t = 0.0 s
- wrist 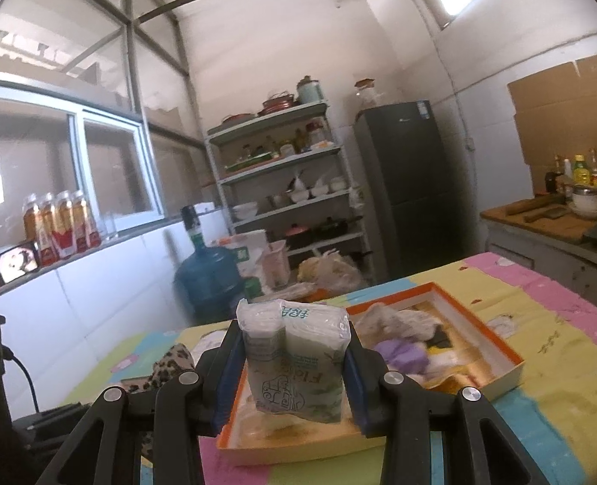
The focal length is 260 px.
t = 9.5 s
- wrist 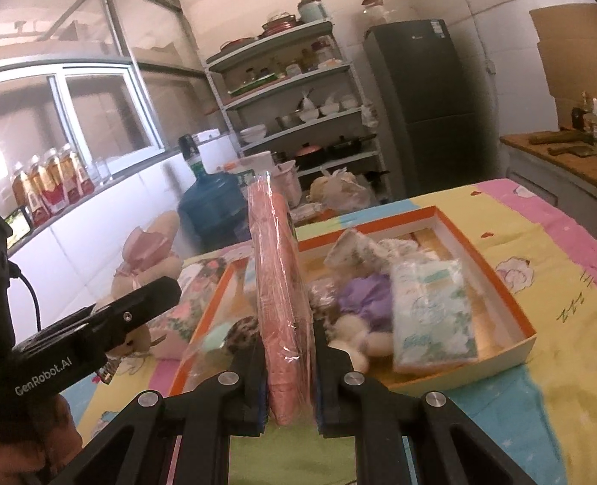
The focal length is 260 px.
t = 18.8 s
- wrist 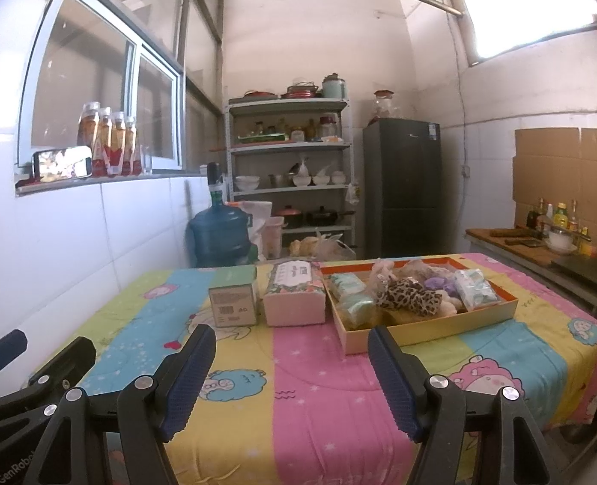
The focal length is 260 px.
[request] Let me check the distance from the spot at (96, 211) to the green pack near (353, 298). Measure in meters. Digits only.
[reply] 0.56
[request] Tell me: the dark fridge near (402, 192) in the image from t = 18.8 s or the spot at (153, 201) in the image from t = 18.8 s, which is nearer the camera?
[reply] spot at (153, 201) in the image from t = 18.8 s
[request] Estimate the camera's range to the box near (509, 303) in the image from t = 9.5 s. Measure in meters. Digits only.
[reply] 0.15
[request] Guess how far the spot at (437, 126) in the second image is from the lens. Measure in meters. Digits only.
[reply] 1.48
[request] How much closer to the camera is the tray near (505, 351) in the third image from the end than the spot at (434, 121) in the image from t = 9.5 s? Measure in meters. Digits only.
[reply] 1.28
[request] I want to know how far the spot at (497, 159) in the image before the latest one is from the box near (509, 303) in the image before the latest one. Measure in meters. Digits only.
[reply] 1.95
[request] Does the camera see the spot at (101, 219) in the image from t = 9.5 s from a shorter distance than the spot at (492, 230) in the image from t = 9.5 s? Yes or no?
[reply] no
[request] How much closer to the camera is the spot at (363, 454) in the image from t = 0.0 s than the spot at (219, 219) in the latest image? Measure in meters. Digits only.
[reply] 0.93
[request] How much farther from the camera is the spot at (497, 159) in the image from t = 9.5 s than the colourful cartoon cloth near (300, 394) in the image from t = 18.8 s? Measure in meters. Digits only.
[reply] 1.22
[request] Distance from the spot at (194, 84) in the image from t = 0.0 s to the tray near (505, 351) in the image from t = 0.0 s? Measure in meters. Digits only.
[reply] 2.84
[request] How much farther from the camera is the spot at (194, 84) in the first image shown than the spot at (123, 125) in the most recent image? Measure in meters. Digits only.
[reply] 1.57
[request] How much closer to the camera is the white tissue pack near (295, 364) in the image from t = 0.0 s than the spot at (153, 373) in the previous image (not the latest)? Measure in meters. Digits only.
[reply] 0.15
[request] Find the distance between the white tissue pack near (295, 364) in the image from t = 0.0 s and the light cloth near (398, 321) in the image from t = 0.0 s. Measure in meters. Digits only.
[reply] 0.17
